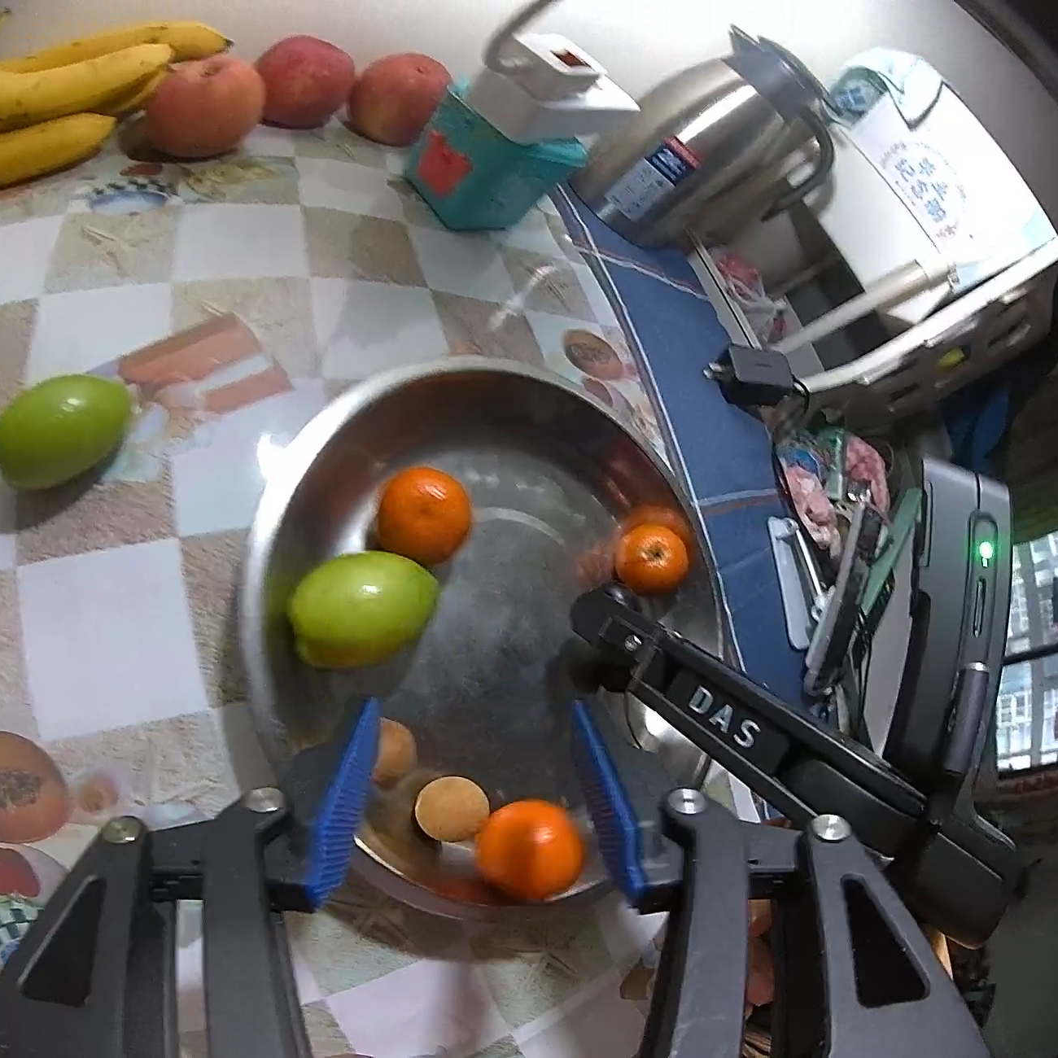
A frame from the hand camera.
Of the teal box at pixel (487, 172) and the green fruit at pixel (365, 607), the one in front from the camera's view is the green fruit.
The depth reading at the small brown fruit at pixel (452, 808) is 164 millimetres.
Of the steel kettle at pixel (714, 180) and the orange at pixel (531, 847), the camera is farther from the steel kettle.
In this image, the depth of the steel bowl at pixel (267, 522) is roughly 145 millimetres.
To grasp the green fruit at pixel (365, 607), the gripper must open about 37 millimetres.
